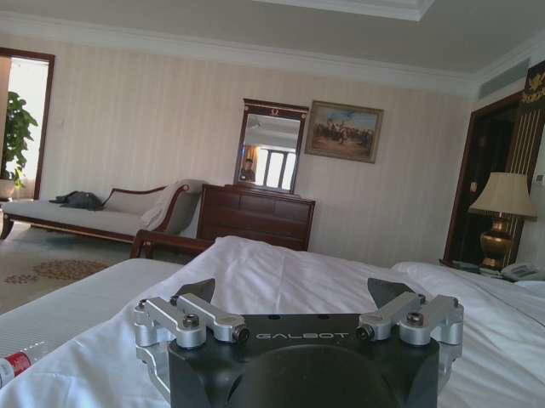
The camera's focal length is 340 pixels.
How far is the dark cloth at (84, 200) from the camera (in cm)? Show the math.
Real size ≈ 48.3 cm
Opposite edges: (55, 197), (101, 202)
Apparent size = √((101 - 55)² + (202 - 197)²) = 46 px
Depth = focal length × real size / apparent size = 340 × 48.3 / 46 = 357.0 cm
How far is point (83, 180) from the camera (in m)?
3.850
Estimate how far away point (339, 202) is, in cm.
374.4
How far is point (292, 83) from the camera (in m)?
3.704
